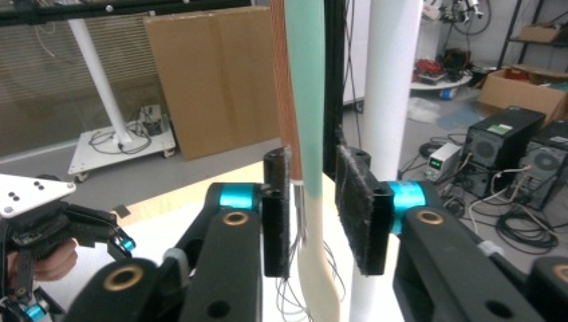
<question>How far does the spot at pixel (426, 126) lie from the point of view of this shot in meters?</question>
<answer>2.19 metres</answer>
<question>Depth estimate for the spot at pixel (98, 207), please. Answer in meters.</question>
<answer>1.64 metres</answer>
<question>Report the depth value at the spot at pixel (71, 157). Answer in meters.</question>
<answer>2.13 metres</answer>
<question>Given 0.54 metres, is the spot at pixel (338, 20) nearer the camera than that?</question>
<answer>No</answer>
<question>What's the length of the vector from the spot at pixel (426, 126) to the spot at pixel (34, 95) in meters?</question>
<answer>2.88 metres</answer>
<question>I'd like the distance from the camera to the spot at pixel (194, 91). Answer in meters.</question>
<answer>1.81 metres</answer>
